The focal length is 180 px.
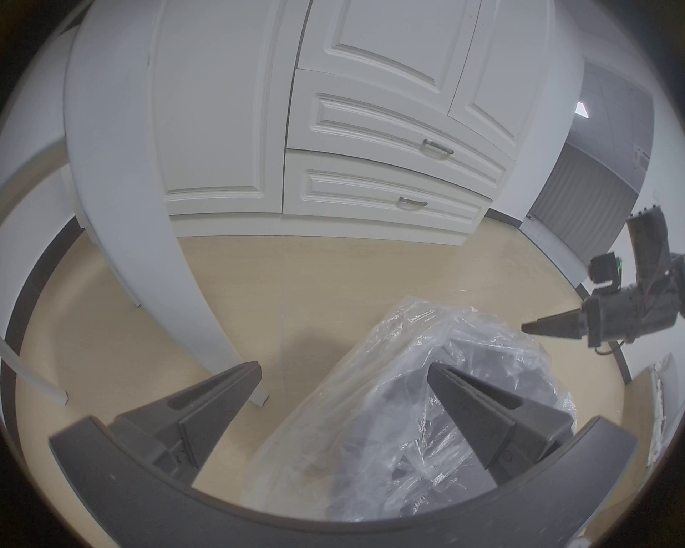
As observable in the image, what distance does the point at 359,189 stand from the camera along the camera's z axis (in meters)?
0.497

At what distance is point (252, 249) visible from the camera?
499mm

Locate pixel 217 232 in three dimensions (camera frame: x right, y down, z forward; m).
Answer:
(-0.388, -0.135, 0.501)

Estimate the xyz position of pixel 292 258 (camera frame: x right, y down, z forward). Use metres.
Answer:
(-0.140, -0.049, 0.508)

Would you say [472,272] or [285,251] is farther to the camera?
[472,272]

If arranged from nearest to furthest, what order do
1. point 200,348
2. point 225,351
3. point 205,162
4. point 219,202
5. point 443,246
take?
point 200,348 < point 225,351 < point 205,162 < point 219,202 < point 443,246

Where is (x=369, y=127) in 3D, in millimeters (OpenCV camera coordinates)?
(64, -354, 365)

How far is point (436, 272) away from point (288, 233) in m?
0.513

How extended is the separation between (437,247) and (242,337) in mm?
757

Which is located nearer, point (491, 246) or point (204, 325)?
point (204, 325)

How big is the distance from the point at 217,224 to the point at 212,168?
0.176 meters

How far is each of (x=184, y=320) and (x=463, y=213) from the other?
82.9cm

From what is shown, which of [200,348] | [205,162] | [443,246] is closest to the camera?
[200,348]

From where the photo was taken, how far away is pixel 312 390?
0.928 feet

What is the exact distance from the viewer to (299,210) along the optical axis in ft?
1.674

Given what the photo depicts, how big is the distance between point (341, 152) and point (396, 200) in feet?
0.760

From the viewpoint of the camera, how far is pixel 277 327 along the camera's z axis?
0.353m

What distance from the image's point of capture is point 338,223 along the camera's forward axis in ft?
1.916

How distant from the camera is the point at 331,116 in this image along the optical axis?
335 millimetres

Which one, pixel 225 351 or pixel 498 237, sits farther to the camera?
pixel 498 237

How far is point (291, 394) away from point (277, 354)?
0.257 feet

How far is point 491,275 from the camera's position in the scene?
2.242 feet

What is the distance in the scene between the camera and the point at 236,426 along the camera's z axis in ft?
0.689
